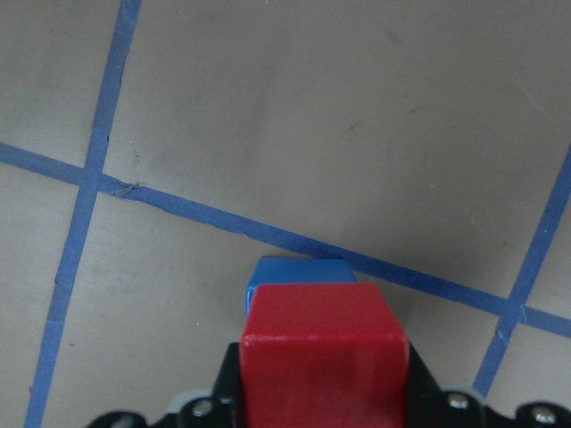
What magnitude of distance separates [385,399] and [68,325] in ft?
0.62

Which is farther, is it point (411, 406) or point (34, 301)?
point (34, 301)

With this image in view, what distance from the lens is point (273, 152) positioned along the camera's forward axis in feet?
0.71

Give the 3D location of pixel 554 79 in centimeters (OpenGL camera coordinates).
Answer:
(13.3, 6.6, -20.6)

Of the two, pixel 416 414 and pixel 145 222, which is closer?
pixel 416 414

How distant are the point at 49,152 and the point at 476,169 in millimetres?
225

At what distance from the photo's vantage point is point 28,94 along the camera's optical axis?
0.21 m

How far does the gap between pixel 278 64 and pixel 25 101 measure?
135mm

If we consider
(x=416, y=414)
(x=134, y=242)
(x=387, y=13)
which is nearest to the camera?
(x=416, y=414)

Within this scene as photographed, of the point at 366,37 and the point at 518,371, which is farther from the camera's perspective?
the point at 518,371

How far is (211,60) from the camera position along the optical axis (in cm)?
21.0

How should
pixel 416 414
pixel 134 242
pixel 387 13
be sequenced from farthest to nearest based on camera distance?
1. pixel 134 242
2. pixel 387 13
3. pixel 416 414

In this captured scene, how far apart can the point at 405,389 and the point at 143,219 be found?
0.16 m

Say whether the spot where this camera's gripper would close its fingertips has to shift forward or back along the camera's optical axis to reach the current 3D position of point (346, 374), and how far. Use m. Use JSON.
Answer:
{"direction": "back", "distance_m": 0.035}

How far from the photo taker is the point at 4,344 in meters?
0.24

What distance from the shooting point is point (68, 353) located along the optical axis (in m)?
0.24

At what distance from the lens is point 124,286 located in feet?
0.75

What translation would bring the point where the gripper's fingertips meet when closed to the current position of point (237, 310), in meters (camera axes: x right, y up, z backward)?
(-0.040, 0.005, -0.070)

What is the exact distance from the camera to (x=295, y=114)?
0.21 m

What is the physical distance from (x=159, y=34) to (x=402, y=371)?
0.19 metres

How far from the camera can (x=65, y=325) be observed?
0.766 ft

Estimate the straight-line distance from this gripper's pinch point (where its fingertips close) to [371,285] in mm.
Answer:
38

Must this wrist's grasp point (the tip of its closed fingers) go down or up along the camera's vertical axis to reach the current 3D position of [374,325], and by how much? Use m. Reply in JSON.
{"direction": "up", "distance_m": 0.024}

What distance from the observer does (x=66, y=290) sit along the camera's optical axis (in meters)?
0.23

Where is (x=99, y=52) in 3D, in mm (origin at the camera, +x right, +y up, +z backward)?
(-98, 82, -211)

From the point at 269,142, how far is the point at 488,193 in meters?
0.12

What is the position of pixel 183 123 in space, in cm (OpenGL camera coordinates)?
(-5.6, 4.6, -21.5)
